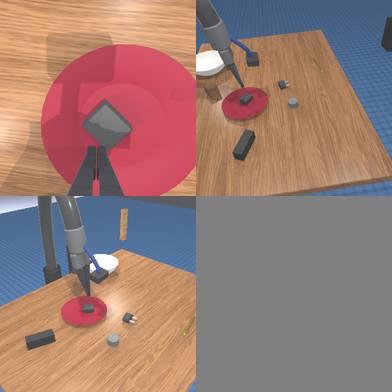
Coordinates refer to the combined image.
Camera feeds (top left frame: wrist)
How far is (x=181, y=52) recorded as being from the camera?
0.504ft

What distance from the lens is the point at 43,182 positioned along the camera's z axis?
0.621 ft

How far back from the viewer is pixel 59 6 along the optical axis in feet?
0.504

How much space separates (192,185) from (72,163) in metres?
0.148

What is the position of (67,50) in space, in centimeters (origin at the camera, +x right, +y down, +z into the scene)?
(-3.3, -5.1, 16.0)

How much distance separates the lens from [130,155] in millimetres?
172

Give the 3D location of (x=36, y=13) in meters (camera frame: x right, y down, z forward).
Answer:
(-0.064, -0.089, 0.156)

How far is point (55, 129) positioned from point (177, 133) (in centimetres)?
13.3

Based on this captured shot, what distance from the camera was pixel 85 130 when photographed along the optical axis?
0.170 m

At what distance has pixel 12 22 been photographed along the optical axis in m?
0.159

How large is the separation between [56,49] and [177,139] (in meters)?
0.164

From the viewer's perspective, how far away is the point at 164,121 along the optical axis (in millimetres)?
163

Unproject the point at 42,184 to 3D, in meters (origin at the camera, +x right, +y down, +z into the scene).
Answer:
(-0.071, 0.109, 0.190)

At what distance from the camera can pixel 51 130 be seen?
162 mm

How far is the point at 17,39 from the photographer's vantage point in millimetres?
162

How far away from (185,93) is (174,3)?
0.091 m
